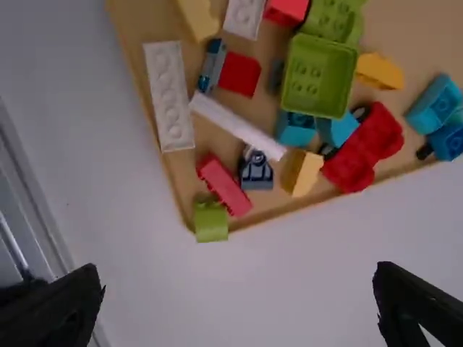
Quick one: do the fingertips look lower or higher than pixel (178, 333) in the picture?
higher
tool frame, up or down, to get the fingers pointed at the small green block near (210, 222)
down
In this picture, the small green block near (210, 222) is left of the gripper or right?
left
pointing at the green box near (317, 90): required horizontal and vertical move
right: 74 mm and up: 30 mm
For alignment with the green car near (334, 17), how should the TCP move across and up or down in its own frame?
right: 87 mm and up: 90 mm
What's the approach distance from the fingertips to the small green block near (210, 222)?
approx. 161 mm
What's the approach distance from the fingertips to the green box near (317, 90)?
approx. 199 mm
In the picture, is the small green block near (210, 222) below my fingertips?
no
